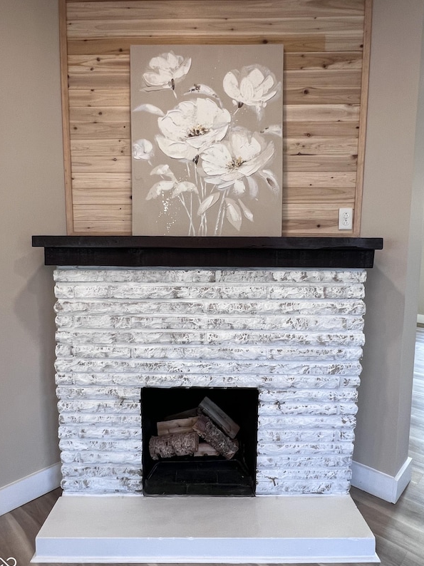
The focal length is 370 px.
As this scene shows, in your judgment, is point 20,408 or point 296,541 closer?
point 296,541

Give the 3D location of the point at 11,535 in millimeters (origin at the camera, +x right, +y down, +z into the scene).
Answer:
(-912, 1150, 1720)

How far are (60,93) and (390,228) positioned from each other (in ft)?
5.83

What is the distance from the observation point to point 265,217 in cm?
189

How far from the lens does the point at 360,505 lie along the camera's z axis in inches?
75.5

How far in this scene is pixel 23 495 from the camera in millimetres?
1919

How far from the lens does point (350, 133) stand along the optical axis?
1.88 m

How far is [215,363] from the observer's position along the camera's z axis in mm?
1774

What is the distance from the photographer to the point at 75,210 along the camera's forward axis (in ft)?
6.41

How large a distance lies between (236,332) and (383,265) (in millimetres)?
813

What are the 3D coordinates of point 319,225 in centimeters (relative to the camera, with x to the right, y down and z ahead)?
(56, -30, 194)

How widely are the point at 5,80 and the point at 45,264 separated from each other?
0.87 m

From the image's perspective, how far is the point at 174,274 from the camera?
5.65 ft

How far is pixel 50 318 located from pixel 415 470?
2257 mm

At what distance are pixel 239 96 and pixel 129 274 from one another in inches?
40.4

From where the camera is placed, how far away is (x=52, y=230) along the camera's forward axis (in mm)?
1911

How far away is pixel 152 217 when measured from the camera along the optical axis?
74.3 inches

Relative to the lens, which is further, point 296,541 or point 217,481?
point 217,481

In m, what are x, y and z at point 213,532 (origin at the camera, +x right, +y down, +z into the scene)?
(0.01, 1.06, 1.62)

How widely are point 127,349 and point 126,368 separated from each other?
0.31 feet
